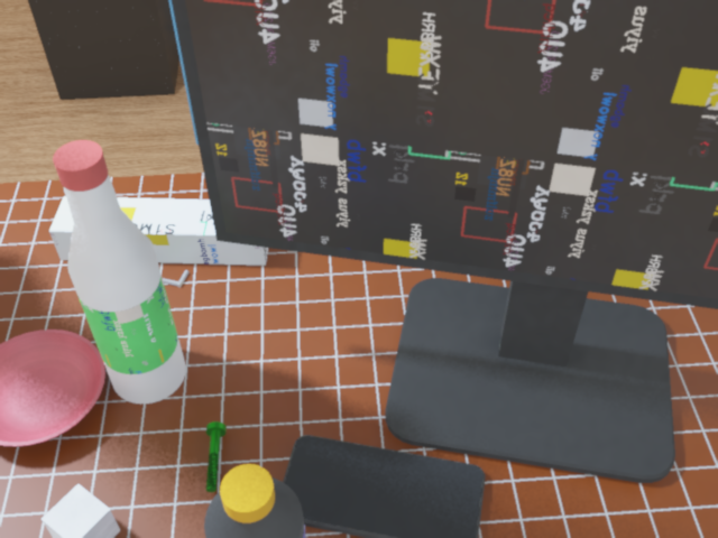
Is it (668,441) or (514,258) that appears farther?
(668,441)

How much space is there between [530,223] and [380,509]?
0.749ft

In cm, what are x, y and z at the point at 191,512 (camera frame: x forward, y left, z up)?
(60.4, 12.1, -17.7)

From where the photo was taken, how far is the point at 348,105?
51.6 cm

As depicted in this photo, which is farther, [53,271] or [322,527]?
[53,271]

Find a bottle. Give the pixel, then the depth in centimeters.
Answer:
(118,281), 56.5 centimeters

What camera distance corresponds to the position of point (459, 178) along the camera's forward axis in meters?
0.542

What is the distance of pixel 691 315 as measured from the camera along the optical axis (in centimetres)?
72.5

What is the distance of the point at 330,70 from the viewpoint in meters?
0.499

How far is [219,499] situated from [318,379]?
0.198m

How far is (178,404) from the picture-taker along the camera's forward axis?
0.667 meters

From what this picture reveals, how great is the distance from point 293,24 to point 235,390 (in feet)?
1.034

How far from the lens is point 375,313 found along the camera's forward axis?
73.0 cm

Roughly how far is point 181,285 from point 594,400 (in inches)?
14.51

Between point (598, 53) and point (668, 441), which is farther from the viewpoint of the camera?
point (668, 441)

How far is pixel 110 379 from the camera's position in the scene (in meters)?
0.684

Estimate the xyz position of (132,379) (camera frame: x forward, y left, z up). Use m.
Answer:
(0.643, 0.174, -0.085)

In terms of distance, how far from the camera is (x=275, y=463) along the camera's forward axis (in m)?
0.630

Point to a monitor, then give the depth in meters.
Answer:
(485, 185), 0.541 meters

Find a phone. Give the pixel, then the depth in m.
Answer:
(384, 491), 0.605 m

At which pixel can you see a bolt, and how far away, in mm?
(213, 453), 624 mm
